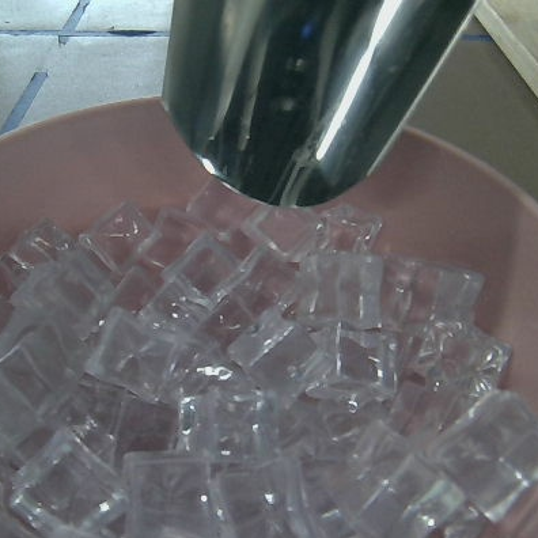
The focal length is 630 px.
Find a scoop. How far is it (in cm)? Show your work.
Location: (290, 95)
Endpoints: (165, 103), (415, 103)
Apparent size = 415 - 165 = 250 px
Actual size: about 6.7 cm
Depth = focal length * actual size / apparent size = 630 * 6.7 / 250 = 16.9 cm
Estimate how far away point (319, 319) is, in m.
0.217
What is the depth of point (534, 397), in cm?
16.6
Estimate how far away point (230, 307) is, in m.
0.227
